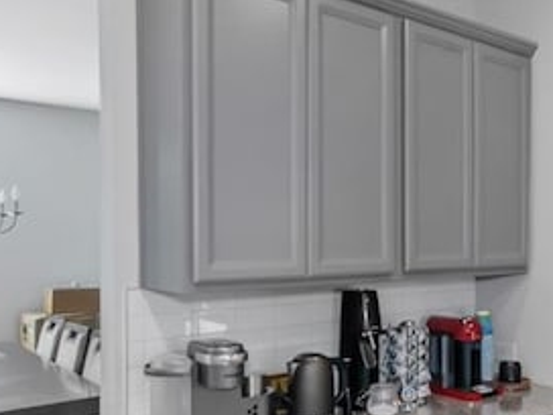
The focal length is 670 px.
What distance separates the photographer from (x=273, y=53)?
204cm

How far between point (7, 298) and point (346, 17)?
16.4 ft

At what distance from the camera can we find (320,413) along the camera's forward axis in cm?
212

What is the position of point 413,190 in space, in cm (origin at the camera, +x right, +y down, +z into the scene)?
(49, -6, 232)

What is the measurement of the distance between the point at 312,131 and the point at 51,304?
4.65 meters

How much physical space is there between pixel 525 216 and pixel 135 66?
160cm

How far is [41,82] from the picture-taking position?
224 inches

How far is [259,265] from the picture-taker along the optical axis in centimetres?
198

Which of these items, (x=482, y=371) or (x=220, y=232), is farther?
(x=482, y=371)

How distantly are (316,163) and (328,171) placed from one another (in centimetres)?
6

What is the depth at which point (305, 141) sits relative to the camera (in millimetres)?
2081

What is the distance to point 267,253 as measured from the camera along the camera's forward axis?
1995 mm

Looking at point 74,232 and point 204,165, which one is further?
point 74,232

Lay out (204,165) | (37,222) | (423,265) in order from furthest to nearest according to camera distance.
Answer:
(37,222) > (423,265) > (204,165)

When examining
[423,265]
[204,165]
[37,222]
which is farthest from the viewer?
[37,222]

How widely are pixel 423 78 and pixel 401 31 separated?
7.1 inches

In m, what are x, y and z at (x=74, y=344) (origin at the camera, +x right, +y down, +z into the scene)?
(-1.21, 0.86, 4.32)

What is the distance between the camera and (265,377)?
223cm

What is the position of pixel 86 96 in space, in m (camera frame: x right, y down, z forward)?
(-1.57, -0.92, 6.20)

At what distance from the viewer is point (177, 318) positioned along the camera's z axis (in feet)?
7.05

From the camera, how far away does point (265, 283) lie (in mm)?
1986

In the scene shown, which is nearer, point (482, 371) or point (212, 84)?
point (212, 84)

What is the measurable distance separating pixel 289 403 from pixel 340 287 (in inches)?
19.5
